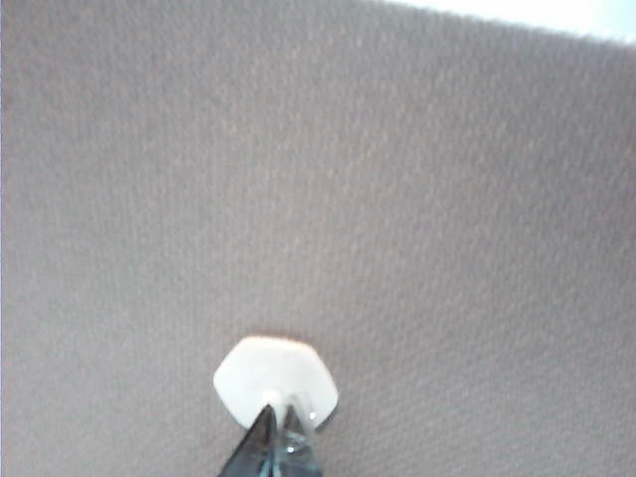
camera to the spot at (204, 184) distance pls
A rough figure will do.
98 mm
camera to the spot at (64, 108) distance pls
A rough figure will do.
95 mm
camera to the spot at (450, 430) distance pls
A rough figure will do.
116 mm
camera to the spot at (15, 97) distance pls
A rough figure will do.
95 mm
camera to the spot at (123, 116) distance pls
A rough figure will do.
94 mm
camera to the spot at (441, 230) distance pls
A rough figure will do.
94 mm
